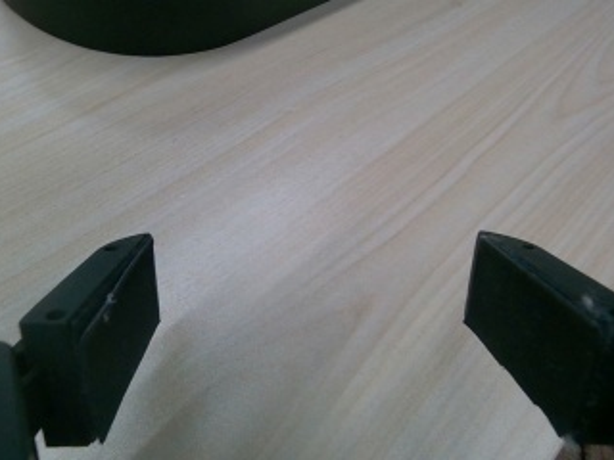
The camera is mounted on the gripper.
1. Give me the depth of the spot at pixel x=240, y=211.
0.146 m
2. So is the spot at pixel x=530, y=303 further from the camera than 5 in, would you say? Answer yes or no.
No
